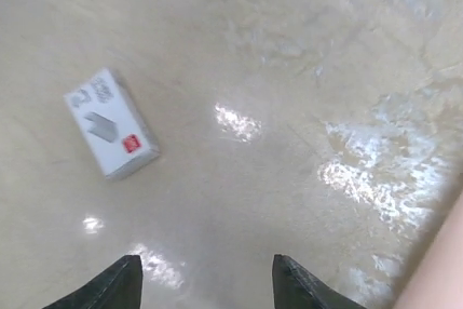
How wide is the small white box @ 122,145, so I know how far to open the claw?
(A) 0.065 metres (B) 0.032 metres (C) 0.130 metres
B
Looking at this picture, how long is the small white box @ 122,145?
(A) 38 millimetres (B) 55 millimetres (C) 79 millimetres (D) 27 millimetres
B
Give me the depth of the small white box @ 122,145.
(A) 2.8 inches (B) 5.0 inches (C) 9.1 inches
C
